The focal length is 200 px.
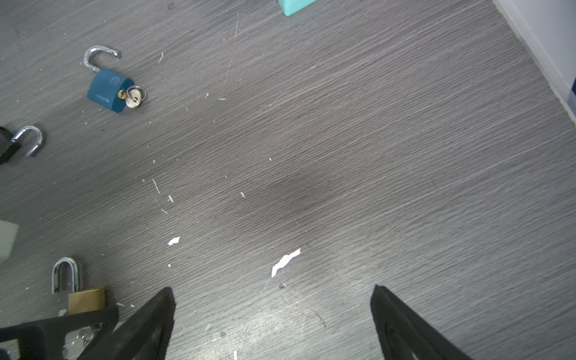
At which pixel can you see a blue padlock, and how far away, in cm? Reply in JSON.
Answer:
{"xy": [109, 90], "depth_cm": 21.5}

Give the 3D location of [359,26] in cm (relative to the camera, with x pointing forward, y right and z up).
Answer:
(20.8, 8.7, 15.0)

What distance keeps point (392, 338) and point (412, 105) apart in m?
0.190

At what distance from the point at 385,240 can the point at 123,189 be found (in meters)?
0.267

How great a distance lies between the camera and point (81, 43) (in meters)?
0.244

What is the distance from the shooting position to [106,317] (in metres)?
0.190

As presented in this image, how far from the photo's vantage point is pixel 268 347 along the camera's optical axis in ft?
0.599

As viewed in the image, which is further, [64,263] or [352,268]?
[64,263]

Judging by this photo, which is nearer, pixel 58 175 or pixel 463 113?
pixel 463 113

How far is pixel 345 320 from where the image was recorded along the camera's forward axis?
0.178 meters

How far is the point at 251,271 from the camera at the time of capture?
0.629ft

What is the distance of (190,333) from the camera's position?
19.1 centimetres

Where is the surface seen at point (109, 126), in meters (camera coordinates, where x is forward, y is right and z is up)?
(0.227, -0.185, 0.059)

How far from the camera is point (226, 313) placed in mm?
190

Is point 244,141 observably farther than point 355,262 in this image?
Yes

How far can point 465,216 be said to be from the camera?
178mm

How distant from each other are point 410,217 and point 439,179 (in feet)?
0.139

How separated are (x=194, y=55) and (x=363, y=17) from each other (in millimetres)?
184
